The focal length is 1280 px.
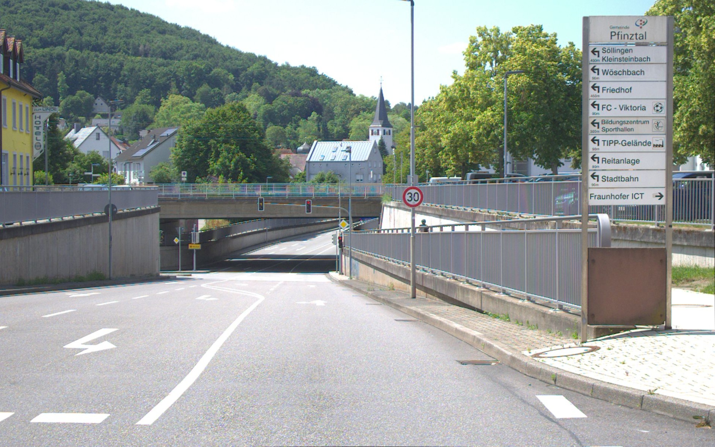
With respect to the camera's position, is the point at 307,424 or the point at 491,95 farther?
the point at 491,95

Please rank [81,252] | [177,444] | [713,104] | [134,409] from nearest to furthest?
[177,444]
[134,409]
[713,104]
[81,252]

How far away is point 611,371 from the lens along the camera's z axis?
1246 cm

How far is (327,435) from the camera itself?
366 inches

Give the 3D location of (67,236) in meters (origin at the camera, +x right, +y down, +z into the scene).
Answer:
(-10.79, 0.66, 47.98)

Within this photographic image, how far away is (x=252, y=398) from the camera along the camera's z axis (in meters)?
11.5

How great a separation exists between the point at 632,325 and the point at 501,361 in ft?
5.68

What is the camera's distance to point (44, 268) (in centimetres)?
4398

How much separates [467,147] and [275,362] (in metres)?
50.5

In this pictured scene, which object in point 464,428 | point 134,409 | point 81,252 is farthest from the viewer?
point 81,252

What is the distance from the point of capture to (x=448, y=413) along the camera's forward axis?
10.7 metres

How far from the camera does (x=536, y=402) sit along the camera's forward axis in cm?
1140

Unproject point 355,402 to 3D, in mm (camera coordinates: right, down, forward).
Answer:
(4, 1615, 11285)

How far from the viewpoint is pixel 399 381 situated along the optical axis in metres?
13.1

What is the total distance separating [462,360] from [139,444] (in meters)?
7.18

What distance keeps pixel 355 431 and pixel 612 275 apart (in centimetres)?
581

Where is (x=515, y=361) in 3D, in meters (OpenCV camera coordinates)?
(1.87, 1.64, 14.83)

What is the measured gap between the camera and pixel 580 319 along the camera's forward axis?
1624 centimetres

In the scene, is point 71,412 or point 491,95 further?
point 491,95

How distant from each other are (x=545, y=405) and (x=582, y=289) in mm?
5809

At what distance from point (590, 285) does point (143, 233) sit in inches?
2157

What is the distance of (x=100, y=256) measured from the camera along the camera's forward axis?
182 ft
